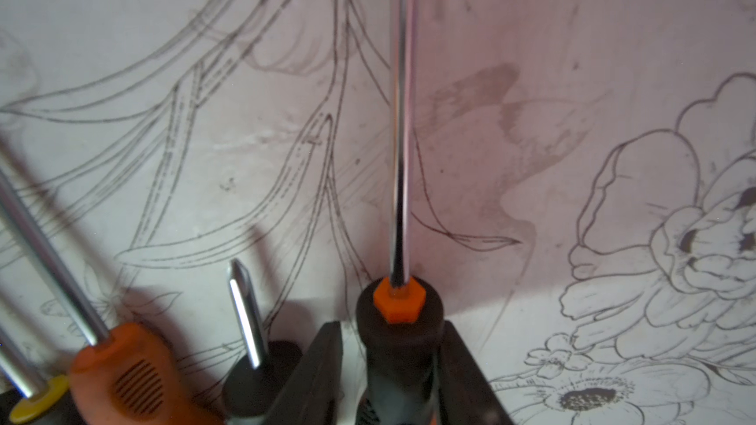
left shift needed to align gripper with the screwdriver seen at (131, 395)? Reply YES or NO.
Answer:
YES
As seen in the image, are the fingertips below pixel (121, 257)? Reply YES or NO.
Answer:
YES
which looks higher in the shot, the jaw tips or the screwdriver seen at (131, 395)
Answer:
the jaw tips
